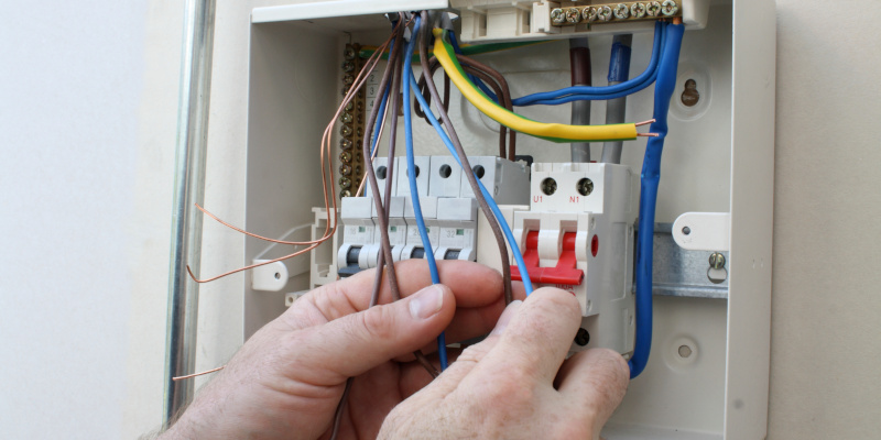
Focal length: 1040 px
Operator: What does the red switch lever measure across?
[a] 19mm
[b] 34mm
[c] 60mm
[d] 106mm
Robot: b
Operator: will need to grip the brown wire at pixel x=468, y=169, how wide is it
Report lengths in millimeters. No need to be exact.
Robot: 4mm
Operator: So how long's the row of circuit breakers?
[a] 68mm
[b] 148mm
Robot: b
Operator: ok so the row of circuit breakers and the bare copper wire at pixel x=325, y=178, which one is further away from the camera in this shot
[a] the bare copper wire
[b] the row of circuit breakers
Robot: a
